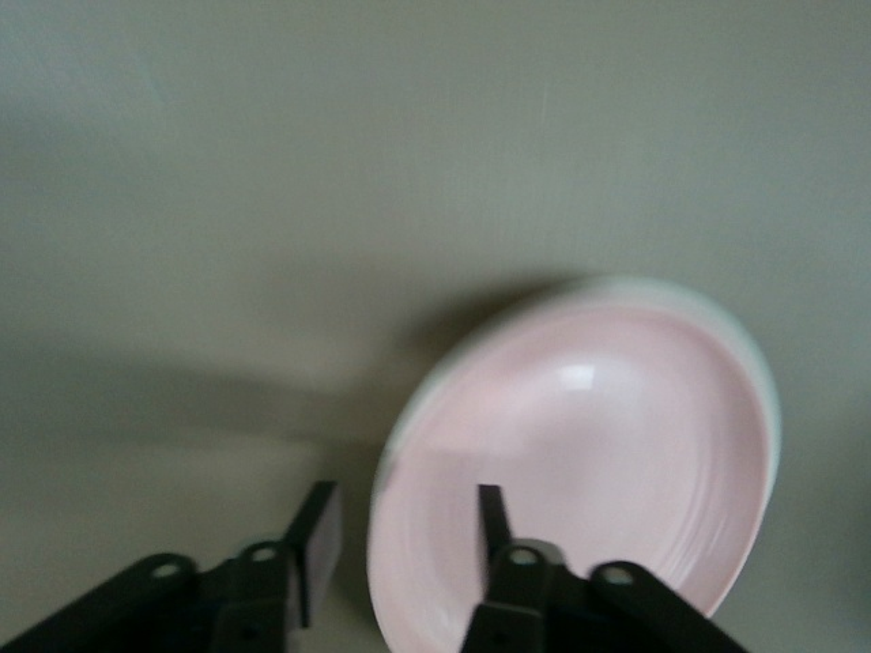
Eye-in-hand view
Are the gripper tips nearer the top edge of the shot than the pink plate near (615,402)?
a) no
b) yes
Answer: a) no
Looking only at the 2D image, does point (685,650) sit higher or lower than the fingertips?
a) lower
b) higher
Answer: a) lower
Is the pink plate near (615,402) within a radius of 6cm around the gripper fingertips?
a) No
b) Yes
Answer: a) No
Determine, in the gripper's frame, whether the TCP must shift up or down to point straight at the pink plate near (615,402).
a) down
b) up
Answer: b) up
